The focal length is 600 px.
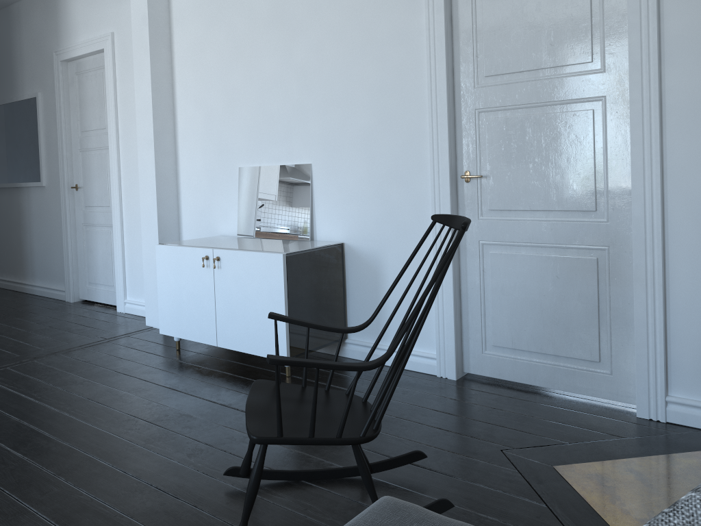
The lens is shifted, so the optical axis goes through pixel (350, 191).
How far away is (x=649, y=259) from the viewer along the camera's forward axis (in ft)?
8.89

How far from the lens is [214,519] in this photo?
2.07m

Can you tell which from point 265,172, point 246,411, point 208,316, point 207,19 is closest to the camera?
point 246,411

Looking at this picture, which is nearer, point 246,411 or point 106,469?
point 246,411

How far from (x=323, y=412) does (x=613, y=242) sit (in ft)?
5.43

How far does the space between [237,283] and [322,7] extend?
71.1 inches

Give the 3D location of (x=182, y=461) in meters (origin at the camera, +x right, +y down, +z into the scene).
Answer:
(-0.70, 1.12, 2.50)

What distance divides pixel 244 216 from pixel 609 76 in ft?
8.44

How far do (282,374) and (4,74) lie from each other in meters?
5.16

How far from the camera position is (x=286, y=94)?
4058mm

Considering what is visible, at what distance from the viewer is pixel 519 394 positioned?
122 inches

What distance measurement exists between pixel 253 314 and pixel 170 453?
1053mm

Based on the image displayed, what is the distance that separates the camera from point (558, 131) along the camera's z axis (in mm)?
3011

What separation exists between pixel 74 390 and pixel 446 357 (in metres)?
2.11

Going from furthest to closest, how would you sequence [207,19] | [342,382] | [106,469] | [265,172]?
[207,19] > [265,172] > [342,382] > [106,469]

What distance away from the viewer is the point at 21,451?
2.66 m

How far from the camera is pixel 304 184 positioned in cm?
397

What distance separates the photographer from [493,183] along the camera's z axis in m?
3.24

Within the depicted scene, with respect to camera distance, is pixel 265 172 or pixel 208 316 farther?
pixel 265 172

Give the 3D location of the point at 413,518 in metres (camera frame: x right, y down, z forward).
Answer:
(0.12, 0.64, 1.18)

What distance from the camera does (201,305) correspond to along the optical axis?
151 inches

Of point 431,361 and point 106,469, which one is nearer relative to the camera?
point 106,469

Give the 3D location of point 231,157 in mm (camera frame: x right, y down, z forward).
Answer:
(-872, -244, 4424)
